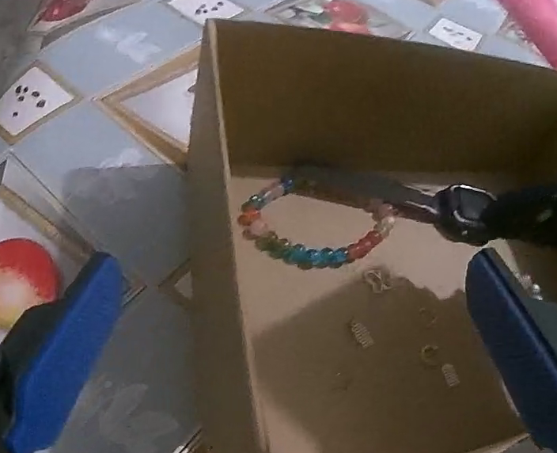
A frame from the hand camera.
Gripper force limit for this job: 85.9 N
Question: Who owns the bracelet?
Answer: The photo can't tell me who owns it.

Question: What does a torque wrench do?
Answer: It tightens a fastener to a chosen torque.

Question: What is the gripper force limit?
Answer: The gripper force limit is 85.9 N.

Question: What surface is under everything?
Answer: It is a surface covered with a patterned cloth showing fruit and diamond shapes.

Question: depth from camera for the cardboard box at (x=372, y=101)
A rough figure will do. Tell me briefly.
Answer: The cardboard box at (x=372, y=101) sits 12 inches from the camera.

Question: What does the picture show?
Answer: An open cardboard box holding a colorful beaded bracelet, a dark watch and some small metal items, with blue gripper fingers at the edges.

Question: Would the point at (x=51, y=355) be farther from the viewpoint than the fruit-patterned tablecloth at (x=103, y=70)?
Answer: no

